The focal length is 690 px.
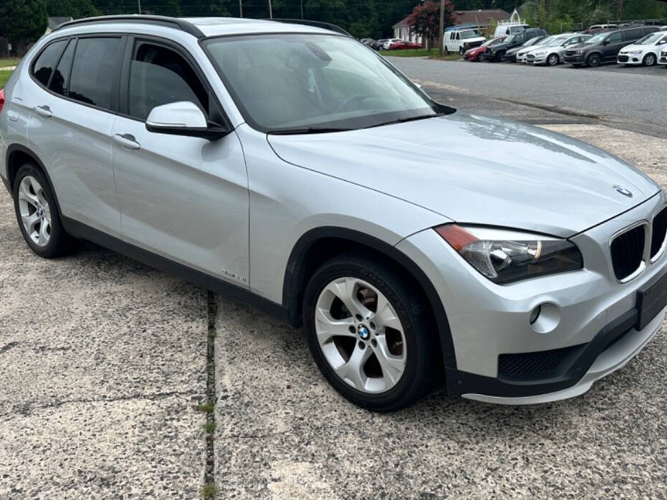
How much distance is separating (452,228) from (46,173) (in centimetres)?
324

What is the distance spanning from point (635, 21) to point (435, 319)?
5105cm

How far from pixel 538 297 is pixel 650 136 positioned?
344 inches

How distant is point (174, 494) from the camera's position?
102 inches

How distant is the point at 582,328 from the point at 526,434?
1.84 feet

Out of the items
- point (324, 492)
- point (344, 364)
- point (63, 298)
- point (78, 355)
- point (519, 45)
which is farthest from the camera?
point (519, 45)

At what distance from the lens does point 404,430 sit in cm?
294

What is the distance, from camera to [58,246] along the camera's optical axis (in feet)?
16.3

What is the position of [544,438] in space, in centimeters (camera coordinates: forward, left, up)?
(288, -88, -78)

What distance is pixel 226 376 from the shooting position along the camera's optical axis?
3397 millimetres

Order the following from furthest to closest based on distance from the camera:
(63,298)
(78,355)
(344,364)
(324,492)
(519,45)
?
(519,45) → (63,298) → (78,355) → (344,364) → (324,492)

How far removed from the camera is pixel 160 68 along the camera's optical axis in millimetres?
3932

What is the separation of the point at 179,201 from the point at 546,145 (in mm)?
1950

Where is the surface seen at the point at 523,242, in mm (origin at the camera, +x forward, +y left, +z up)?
(2600, -722, 29)

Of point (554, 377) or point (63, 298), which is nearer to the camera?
point (554, 377)

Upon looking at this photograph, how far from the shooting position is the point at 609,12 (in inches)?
2608

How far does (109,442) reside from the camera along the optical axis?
2.91 m

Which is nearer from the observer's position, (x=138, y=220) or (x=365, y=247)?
(x=365, y=247)

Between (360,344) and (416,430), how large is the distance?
428 millimetres

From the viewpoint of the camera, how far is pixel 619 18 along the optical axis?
55486 millimetres

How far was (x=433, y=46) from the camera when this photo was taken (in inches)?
2599

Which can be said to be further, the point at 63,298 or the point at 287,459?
the point at 63,298

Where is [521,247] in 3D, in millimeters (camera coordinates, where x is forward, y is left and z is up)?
(2595, -712, 10)
